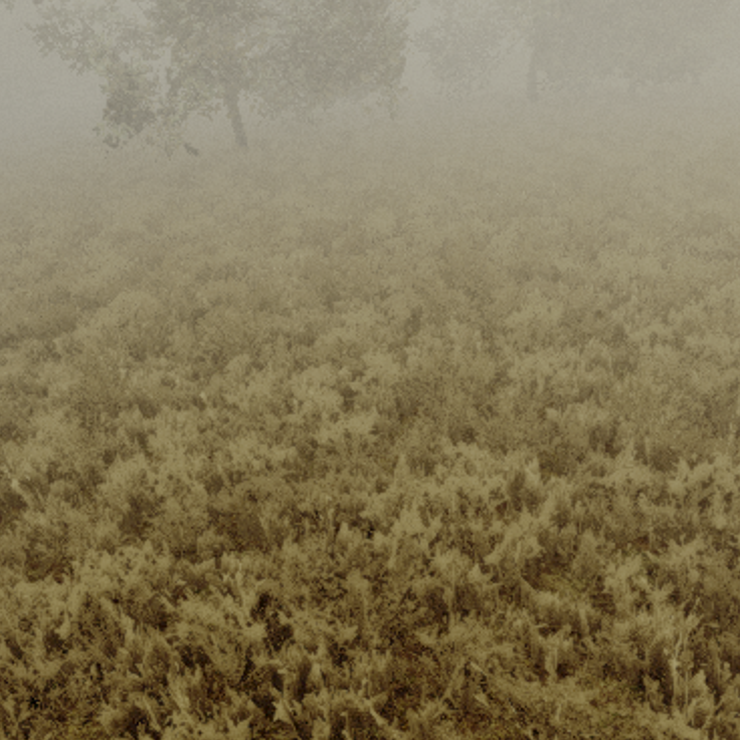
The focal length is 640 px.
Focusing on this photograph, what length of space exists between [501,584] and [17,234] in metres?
13.3

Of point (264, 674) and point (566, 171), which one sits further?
point (566, 171)

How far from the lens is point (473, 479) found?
183 inches

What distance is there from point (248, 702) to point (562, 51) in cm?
2935

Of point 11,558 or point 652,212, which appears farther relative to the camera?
point 652,212

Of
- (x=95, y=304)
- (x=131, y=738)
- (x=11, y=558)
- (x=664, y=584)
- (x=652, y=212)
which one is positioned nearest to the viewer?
(x=131, y=738)

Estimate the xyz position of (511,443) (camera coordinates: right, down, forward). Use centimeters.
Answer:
(124, 67, 562)

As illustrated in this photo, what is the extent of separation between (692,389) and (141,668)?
5.40m

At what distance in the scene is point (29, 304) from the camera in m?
10.3

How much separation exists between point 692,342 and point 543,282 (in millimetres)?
2613

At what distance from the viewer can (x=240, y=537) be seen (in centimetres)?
515

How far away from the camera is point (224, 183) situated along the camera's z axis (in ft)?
58.6

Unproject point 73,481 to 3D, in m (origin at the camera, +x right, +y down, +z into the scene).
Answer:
(-2.82, 1.08, 6.00)

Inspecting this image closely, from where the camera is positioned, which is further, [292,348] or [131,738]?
[292,348]

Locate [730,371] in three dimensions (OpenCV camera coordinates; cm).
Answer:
(318, 4, 573)

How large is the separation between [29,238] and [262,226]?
5516 millimetres

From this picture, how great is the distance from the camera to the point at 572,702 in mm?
2904

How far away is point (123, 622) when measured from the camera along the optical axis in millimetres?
3864

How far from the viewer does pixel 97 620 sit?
14.5ft

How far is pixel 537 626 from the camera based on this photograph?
12.8 feet

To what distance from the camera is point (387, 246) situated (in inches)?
460

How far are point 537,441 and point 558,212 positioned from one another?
8.50m

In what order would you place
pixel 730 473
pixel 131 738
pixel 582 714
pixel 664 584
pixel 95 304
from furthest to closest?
pixel 95 304 → pixel 730 473 → pixel 664 584 → pixel 131 738 → pixel 582 714
